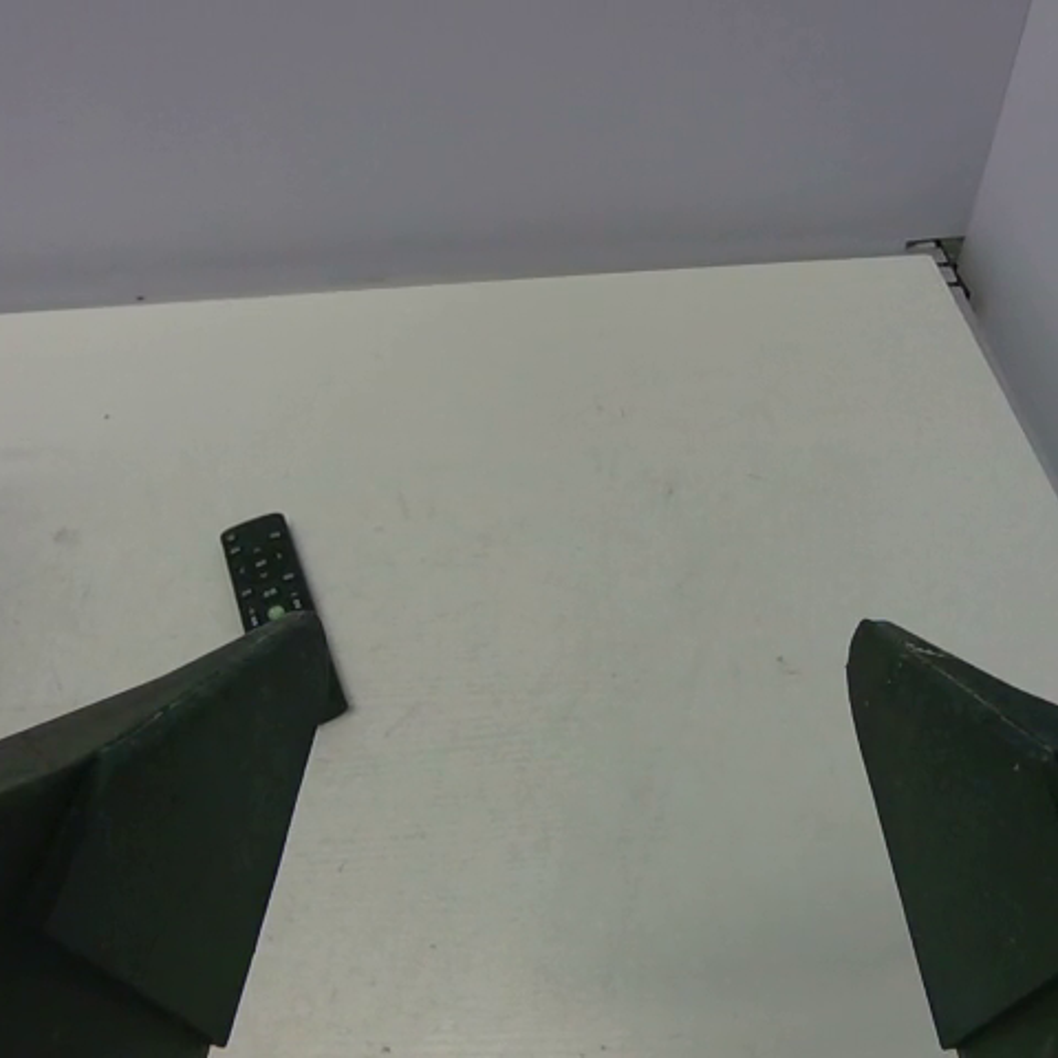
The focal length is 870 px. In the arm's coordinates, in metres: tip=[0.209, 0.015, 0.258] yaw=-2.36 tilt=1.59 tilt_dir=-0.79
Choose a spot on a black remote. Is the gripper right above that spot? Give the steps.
Black remote: at (263, 563)
Spot straight below the gripper: (638, 1009)
Error right in the image ~ -0.207 m
Error up in the image ~ 0.231 m
Image right, in the arm's axes = (cos(yaw), sin(yaw)) = (cos(-2.36), sin(-2.36)) = (-0.710, -0.704)
Image up, in the arm's axes = (-sin(yaw), cos(yaw)) = (0.704, -0.710)
Move = error right * image right + error up * image up = -0.207 * (-0.710, -0.704) + 0.231 * (0.704, -0.710) = (0.310, -0.018) m
New position = tip + move = (0.209, 0.015) + (0.310, -0.018) = (0.519, -0.003) m
Length of the move = sqrt(0.310**2 + (-0.018)**2) = 0.311 m
Lined up (within 0.02 m)? 0.311 >= 0.02, so no
